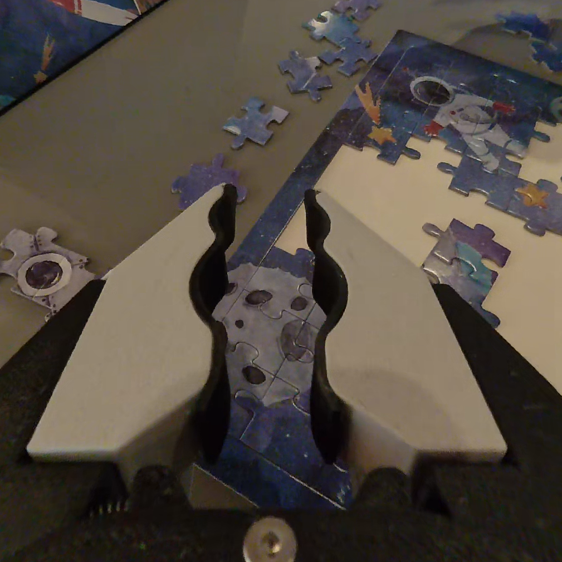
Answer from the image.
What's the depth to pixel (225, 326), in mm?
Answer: That's 194 mm.
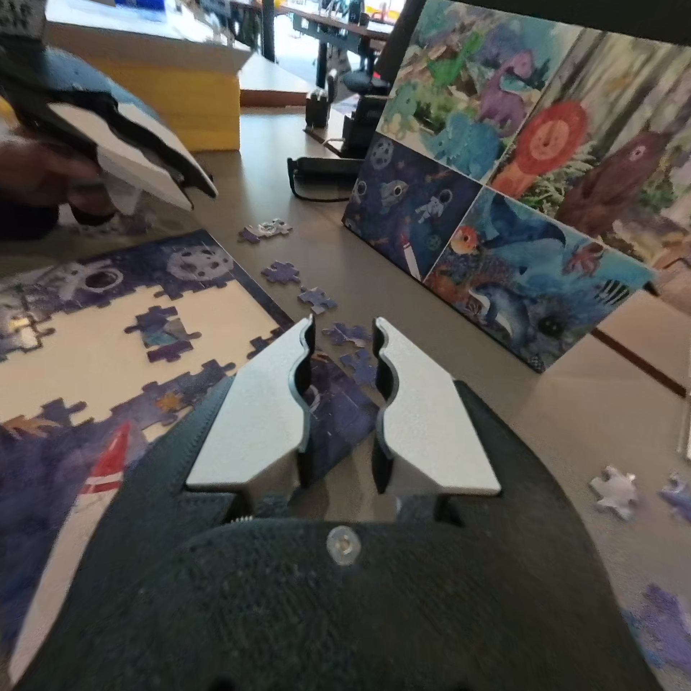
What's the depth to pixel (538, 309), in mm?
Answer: That's 263 mm.
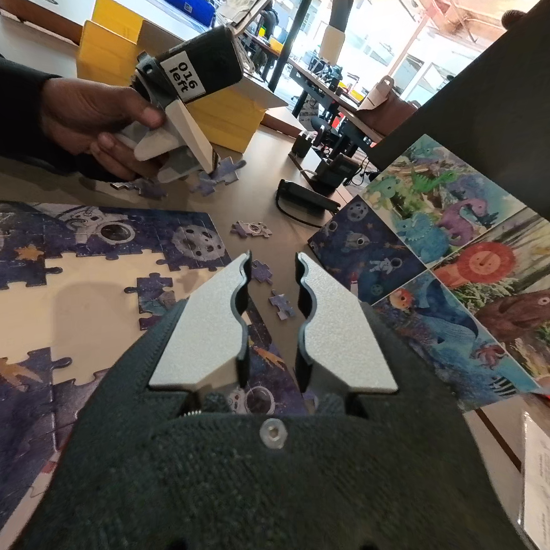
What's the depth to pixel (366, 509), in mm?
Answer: That's 40 mm.
